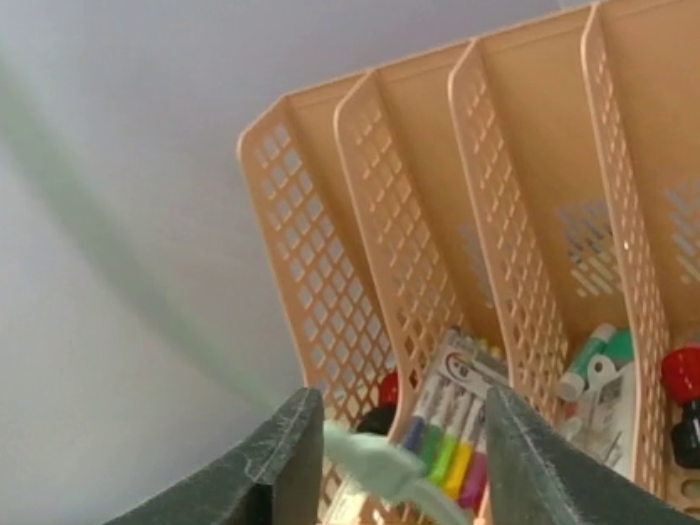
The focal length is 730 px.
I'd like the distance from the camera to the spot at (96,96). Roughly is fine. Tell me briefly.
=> It's 61 cm away.
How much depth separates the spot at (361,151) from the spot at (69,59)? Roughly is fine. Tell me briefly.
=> It's 9 cm farther away.
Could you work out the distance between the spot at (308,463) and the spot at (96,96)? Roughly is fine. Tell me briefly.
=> Straight line: 56 cm.
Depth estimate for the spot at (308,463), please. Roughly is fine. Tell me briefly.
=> Around 12 cm.
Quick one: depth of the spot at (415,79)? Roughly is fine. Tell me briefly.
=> About 52 cm.
